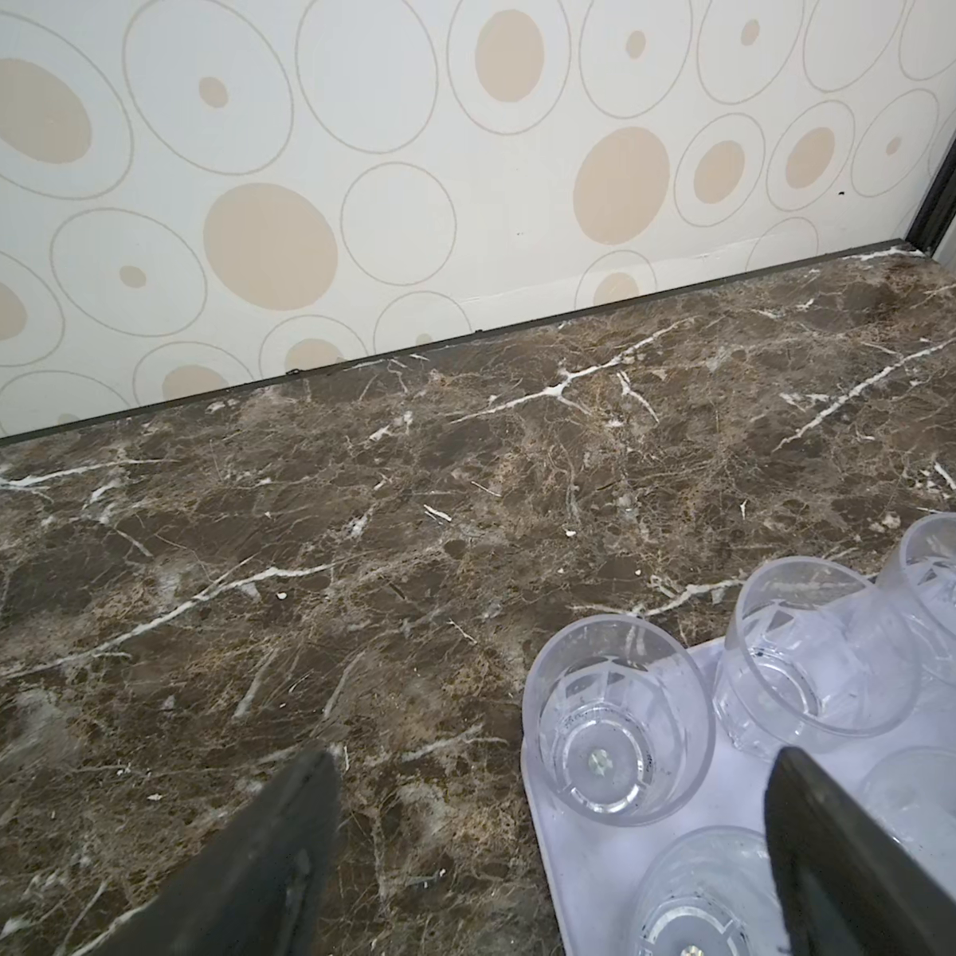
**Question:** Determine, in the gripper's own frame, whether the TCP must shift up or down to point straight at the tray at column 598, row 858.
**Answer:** down

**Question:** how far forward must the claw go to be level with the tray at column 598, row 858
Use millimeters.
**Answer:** 102 millimeters

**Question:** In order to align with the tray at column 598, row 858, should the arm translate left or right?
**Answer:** right

